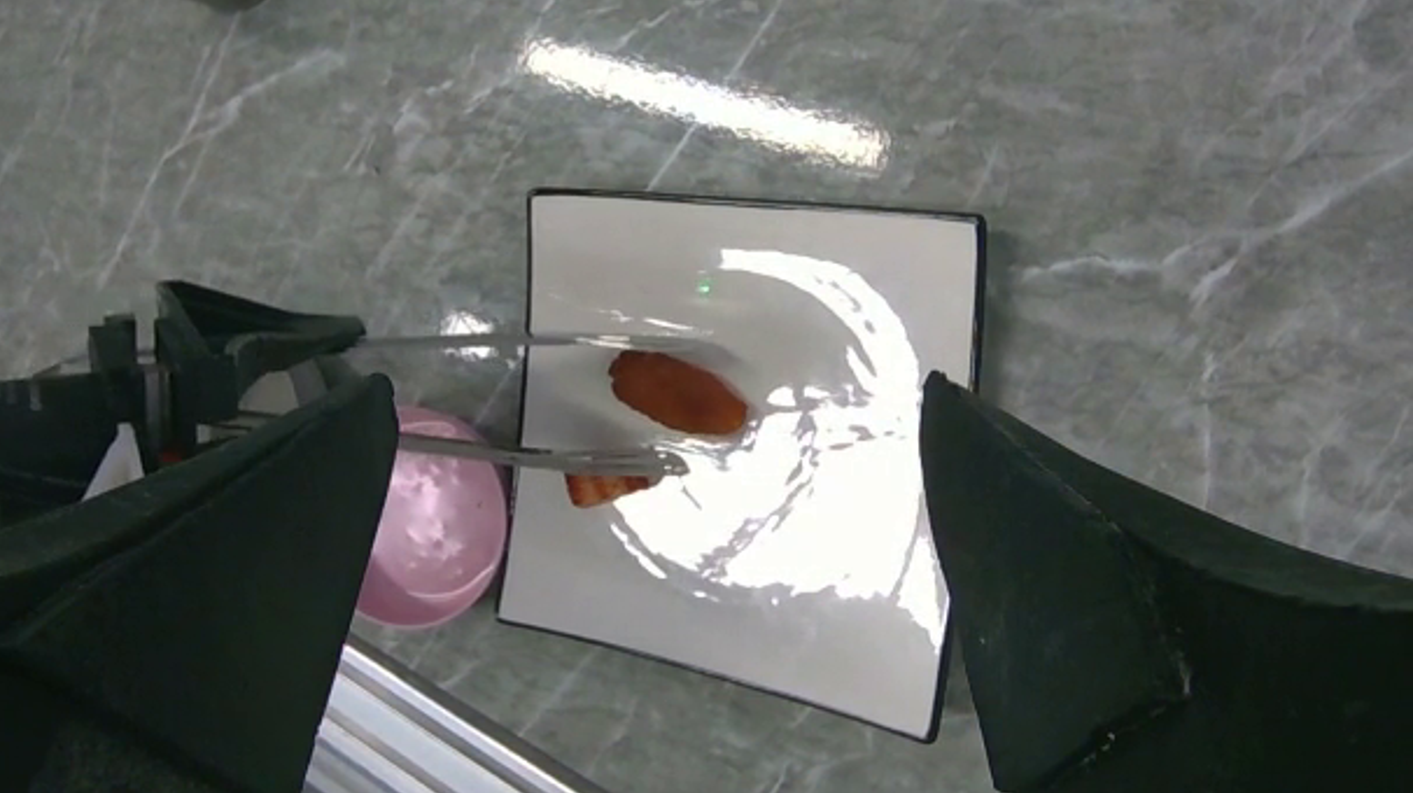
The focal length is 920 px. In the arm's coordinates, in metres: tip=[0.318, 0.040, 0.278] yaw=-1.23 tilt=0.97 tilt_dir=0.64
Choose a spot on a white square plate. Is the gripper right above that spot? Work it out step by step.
White square plate: pixel (777, 570)
Going straight down, the gripper lands at: (921, 343)
Offset right in the image ~ -0.065 m
Offset up in the image ~ -0.101 m
Image right, in the arm's axes = (cos(yaw), sin(yaw)) = (cos(-1.23), sin(-1.23)) = (0.334, -0.942)
Image up, in the arm's axes = (-sin(yaw), cos(yaw)) = (0.942, 0.334)
Move = offset right * image right + offset up * image up = -0.065 * (0.334, -0.942) + (-0.101) * (0.942, 0.334) = (-0.117, 0.027) m
Goal = tip + move = (0.318, 0.040) + (-0.117, 0.027) = (0.201, 0.067) m
Length of the move = sqrt((-0.117)**2 + 0.027**2) = 0.120 m
Lined up (within 0.02 m)? 0.120 >= 0.02, so no
